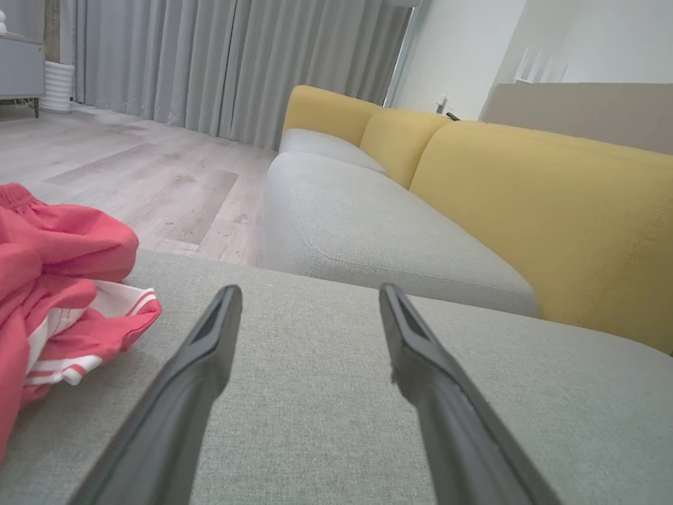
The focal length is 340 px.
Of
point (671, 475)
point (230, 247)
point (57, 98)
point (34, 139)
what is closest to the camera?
point (671, 475)

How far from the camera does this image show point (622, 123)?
42.95 inches

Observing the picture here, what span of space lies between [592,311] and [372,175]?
87.7 cm

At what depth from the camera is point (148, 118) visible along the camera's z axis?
3.235 meters

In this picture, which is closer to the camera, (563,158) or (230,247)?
(563,158)

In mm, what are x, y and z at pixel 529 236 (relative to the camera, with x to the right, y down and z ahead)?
(491, -39, 912)

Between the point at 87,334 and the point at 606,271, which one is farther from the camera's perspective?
the point at 606,271

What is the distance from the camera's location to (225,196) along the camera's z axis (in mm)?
1794

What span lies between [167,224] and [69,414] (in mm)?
1244

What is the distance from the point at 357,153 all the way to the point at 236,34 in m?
1.976

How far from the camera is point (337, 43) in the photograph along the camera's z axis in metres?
3.279

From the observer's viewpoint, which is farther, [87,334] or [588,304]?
[588,304]

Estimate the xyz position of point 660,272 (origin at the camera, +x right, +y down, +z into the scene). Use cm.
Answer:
(62.7, 3.9, 68.8)

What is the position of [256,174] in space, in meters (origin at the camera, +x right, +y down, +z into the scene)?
(-0.562, -0.545, 2.404)

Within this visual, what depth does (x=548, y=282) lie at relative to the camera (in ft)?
2.708

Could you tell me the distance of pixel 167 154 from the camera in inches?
89.17

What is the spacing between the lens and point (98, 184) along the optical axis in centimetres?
147.7

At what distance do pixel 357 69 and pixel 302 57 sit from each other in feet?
1.785

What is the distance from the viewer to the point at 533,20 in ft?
5.501

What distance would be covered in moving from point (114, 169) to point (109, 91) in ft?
6.590

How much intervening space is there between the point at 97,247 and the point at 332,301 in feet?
0.798

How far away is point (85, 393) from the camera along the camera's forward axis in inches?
7.73

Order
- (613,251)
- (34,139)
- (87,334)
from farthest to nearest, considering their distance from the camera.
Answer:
(34,139) → (613,251) → (87,334)
